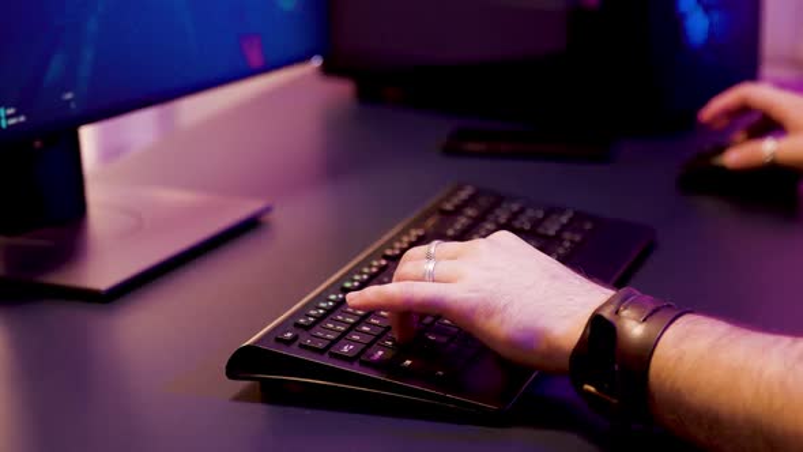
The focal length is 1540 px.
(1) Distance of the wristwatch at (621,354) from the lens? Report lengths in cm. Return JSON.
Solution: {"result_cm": 82.3}
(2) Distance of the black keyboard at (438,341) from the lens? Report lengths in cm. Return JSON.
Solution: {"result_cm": 87.6}
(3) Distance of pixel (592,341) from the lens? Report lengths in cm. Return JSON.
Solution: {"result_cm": 82.6}
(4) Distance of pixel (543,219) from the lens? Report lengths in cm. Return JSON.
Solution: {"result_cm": 103.8}
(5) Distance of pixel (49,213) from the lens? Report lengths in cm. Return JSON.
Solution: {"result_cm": 104.8}
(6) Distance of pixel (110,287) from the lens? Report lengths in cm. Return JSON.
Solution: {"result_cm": 96.6}
